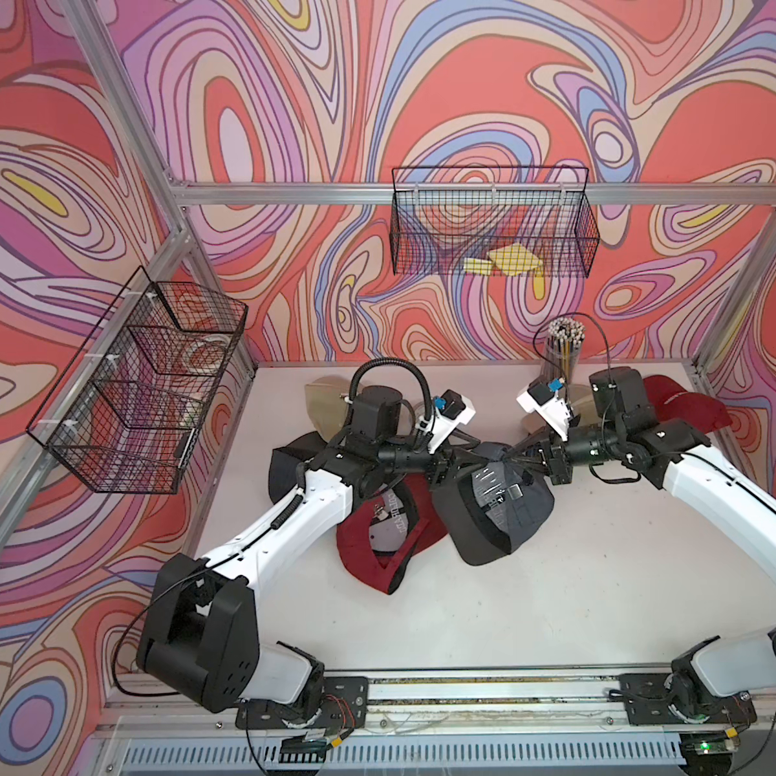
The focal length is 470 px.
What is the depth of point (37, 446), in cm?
60.5
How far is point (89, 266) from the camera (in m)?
0.72
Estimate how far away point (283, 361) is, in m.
1.26
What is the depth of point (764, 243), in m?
0.99
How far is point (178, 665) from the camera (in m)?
0.43
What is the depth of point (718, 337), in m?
1.19
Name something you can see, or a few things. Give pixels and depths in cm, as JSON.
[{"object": "yellow sticky notes", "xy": [513, 258], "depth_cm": 92.5}]
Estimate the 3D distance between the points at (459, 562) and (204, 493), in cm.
59.0
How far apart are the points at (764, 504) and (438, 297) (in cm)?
81.8
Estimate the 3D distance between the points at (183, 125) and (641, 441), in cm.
91.9
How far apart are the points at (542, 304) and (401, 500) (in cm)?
57.7
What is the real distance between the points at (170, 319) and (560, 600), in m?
0.88
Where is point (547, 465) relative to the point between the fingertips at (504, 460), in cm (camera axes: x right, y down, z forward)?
6.0, 0.5, -3.5
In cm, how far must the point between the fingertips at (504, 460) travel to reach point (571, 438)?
11.4
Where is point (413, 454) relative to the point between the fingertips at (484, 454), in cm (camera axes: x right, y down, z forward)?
-10.8, -0.7, -7.0
